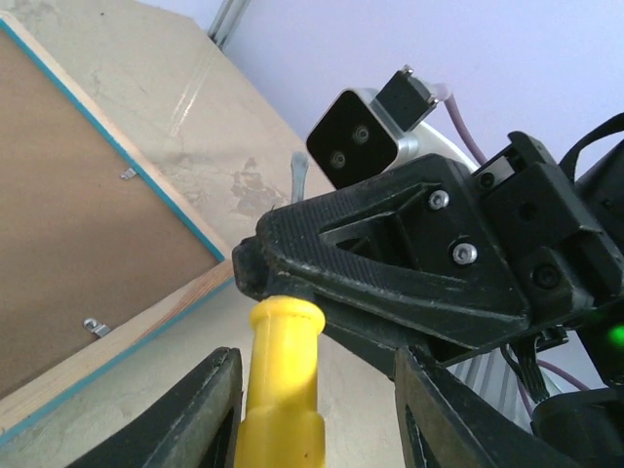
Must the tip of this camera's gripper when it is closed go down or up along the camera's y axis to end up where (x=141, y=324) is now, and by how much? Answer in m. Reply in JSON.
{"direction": "down", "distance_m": 0.023}

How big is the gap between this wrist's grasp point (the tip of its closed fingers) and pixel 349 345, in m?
0.033

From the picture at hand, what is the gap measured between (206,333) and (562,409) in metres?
0.281

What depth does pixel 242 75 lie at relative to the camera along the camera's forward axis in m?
0.650

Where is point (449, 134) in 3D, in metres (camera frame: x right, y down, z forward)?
(0.205, -0.152, 0.570)

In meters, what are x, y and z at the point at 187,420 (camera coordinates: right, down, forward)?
(-0.022, 0.032, 0.065)

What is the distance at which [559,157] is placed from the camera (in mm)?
516

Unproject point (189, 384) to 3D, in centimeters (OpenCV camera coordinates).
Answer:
(-2.4, 2.9, 7.4)

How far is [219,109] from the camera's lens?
0.523 metres

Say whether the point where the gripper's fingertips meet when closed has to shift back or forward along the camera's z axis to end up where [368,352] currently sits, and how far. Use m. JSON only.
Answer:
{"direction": "forward", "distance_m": 0.034}

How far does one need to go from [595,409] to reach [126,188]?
40.4 centimetres

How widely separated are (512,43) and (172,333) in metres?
0.553

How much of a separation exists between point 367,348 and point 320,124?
0.378ft

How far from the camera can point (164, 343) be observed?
0.854ft

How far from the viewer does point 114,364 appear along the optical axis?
0.226m

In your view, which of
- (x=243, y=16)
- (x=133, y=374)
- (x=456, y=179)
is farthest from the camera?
(x=243, y=16)

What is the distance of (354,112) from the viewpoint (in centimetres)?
17.8

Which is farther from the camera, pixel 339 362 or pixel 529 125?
pixel 529 125

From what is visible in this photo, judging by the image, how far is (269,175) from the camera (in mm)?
493

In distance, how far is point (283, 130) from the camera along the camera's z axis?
607mm

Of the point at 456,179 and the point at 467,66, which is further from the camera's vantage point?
the point at 467,66

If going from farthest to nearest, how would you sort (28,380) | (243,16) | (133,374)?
(243,16)
(133,374)
(28,380)

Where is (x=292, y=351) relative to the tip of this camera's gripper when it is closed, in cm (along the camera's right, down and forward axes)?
(-0.6, -0.8, -1.0)

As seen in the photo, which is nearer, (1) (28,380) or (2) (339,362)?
(1) (28,380)

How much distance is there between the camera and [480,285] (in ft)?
0.366

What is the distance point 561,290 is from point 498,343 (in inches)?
0.98

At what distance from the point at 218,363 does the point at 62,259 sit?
21.4 cm
